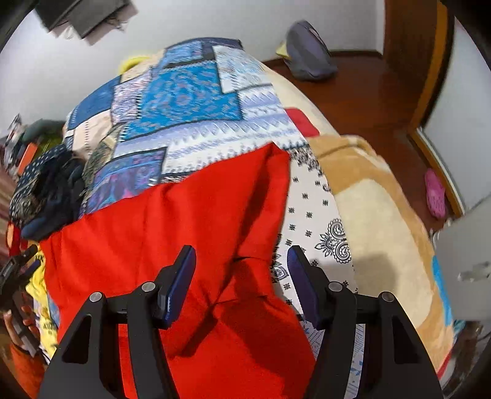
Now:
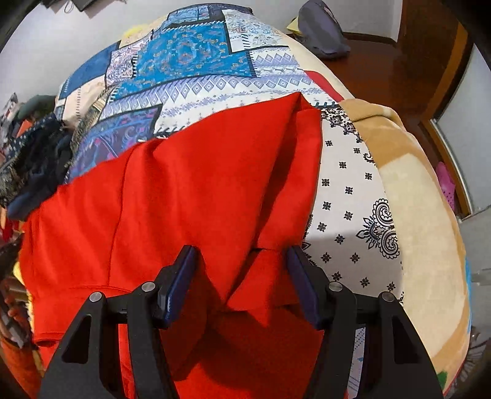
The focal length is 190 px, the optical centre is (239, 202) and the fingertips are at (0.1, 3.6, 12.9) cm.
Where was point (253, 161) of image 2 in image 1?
[236, 199]
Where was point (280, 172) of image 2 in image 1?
[256, 205]
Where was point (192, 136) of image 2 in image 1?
[193, 182]
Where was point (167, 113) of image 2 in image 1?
[172, 156]
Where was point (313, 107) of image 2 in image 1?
[283, 152]
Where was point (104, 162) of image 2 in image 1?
[126, 198]
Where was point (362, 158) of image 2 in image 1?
[321, 189]
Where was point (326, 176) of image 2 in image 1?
[291, 206]
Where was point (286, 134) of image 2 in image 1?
[261, 177]
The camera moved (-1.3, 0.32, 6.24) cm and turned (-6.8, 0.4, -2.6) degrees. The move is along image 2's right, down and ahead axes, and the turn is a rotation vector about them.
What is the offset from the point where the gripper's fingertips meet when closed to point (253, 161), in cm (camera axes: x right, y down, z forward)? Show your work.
Same point in image 1: (236, 199)
Lens distortion: small
Corrected for the turn = (236, 199) rotated by (6.8, -0.4, 2.6) degrees = (235, 176)
Shift in x = 235 - 253 = -18 px
Pixels from centre = 235 - 239 = -4 px
Depth = (focal length · move right - pixels from centre · move ahead) / shift = (190 · (-1.3) - (-4) · 6.24) / (-18) = (-247 - (-24.96)) / (-18) = -222.04 / (-18) = 12.3 cm
Right of the camera = (x - centre x) · depth / focal length = (253 - 239) · 12.3 / 190 = 0.9 cm
Down from the camera = (y - centre y) · depth / focal length = (161 - 202) · 12.3 / 190 = -2.7 cm
From the fingertips = (right, down, depth) - fingertips = (0.9, -2.7, 12.3) - (0.1, 3.6, 12.9) = (0.8, -6.3, -0.6) cm
Is that point where the fingertips would close? no
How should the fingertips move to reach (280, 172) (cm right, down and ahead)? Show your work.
Same point in image 1: (256, 205)
Lens distortion: small
Corrected for the turn = (256, 205) rotated by (6.8, -0.4, 2.6) degrees = (255, 183)
Shift in x = 255 - 280 = -25 px
Pixels from centre = 255 - 239 = 16 px
Depth = (focal length · move right - pixels from centre · move ahead) / shift = (190 · (-1.3) - 16 · 6.24) / (-25) = (-247 - 99.84) / (-25) = -346.84 / (-25) = 13.9 cm
Right of the camera = (x - centre x) · depth / focal length = (280 - 239) · 13.9 / 190 = 3.0 cm
Down from the camera = (y - centre y) · depth / focal length = (172 - 202) · 13.9 / 190 = -2.2 cm
From the fingertips = (right, down, depth) - fingertips = (3.0, -2.2, 13.9) - (0.1, 3.6, 12.9) = (2.9, -5.8, 1.0) cm
Is that point where the fingertips would close? no
